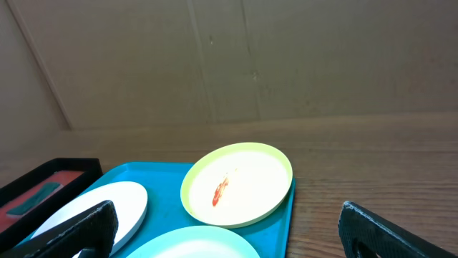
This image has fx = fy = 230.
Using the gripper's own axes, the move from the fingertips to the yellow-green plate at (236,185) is 0.015 meters to the right, 0.181 meters down and 0.247 meters forward.
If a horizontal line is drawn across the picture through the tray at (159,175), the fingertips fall below it.
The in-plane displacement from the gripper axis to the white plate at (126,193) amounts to 0.192 meters to the left and 0.221 meters down.
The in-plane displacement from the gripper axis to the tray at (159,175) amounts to 0.144 meters to the left and 0.225 meters down.
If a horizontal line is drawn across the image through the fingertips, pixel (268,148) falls above it.
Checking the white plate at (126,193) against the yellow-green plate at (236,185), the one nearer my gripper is the yellow-green plate.
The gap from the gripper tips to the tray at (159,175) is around 0.426 meters.
